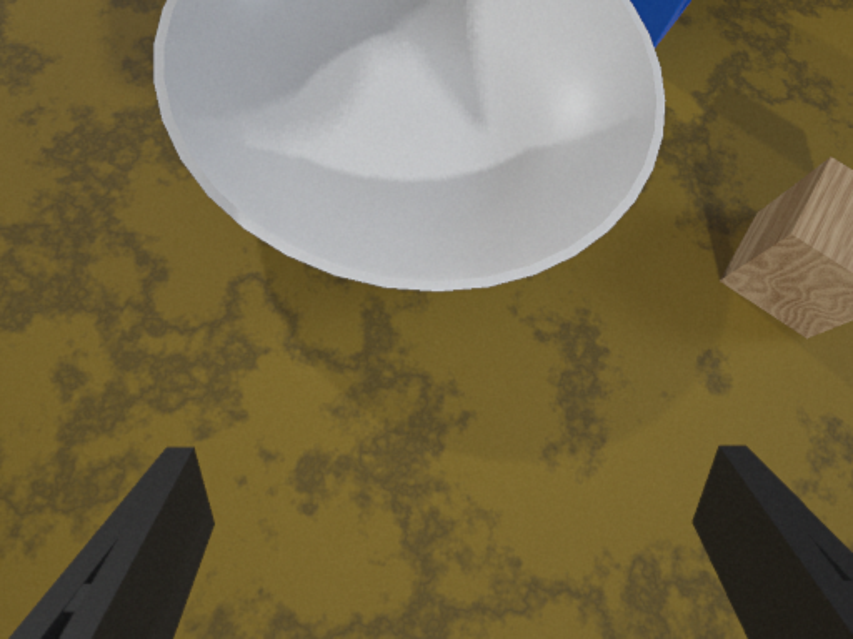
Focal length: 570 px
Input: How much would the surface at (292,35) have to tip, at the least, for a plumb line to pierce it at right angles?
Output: Around 32°
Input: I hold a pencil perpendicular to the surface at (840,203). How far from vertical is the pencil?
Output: Around 0°
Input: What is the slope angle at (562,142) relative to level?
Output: Around 33°
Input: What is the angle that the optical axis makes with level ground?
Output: Around 69°
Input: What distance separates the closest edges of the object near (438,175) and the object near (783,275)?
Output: Around 4.7 cm
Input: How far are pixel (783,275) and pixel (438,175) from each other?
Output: Around 12.5 cm
